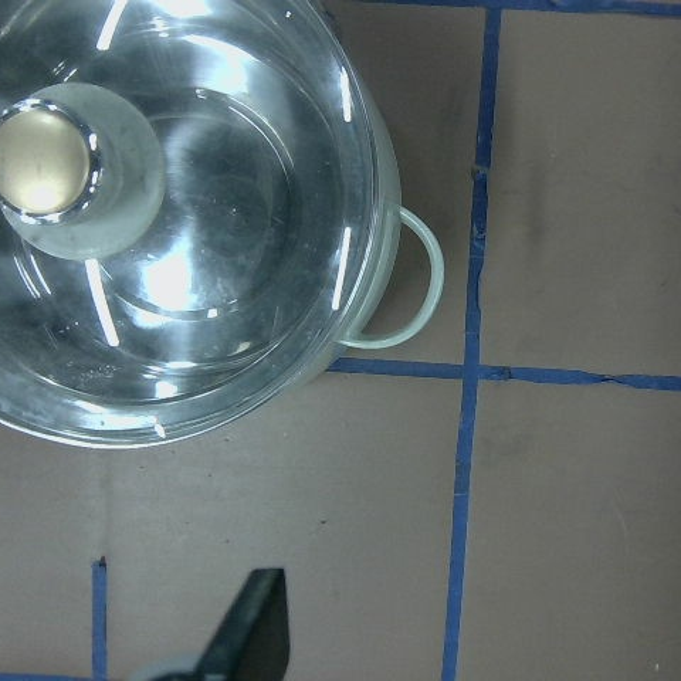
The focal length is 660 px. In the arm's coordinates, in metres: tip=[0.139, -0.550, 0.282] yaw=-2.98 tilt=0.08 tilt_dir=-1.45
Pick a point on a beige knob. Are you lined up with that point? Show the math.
Beige knob: pixel (39, 155)
Where the gripper would land: (452, 412)
Error right in the image ≈ -0.149 m
Error up in the image ≈ 0.125 m
Image right, in the arm's axes = (cos(yaw), sin(yaw)) = (cos(-2.98), sin(-2.98)) = (-0.987, -0.161)
Image up, in the arm's axes = (-sin(yaw), cos(yaw)) = (0.161, -0.987)
Move = error right × image right + error up × image up = -0.149 × (-0.987, -0.161) + 0.125 × (0.161, -0.987) = (0.167, -0.099) m
Target = tip + move = (0.139, -0.550) + (0.167, -0.099) = (0.306, -0.649) m
Length of the move = √(0.167² + (-0.099)²) = 0.194 m
Lined up (within 0.02 m)? 0.194 ≥ 0.02, so no
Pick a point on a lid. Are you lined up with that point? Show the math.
Lid: pixel (209, 180)
Where the gripper would land: (452, 412)
Error right in the image ≈ -0.134 m
Error up in the image ≈ 0.143 m
Image right, in the arm's axes = (cos(yaw), sin(yaw)) = (cos(-2.98), sin(-2.98)) = (-0.987, -0.161)
Image up, in the arm's axes = (-sin(yaw), cos(yaw)) = (0.161, -0.987)
Move = error right × image right + error up × image up = -0.134 × (-0.987, -0.161) + 0.143 × (0.161, -0.987) = (0.155, -0.120) m
Target = tip + move = (0.139, -0.550) + (0.155, -0.120) = (0.294, -0.670) m
Length of the move = √(0.155² + (-0.120)²) = 0.196 m
Lined up (within 0.02 m)? 0.196 ≥ 0.02, so no
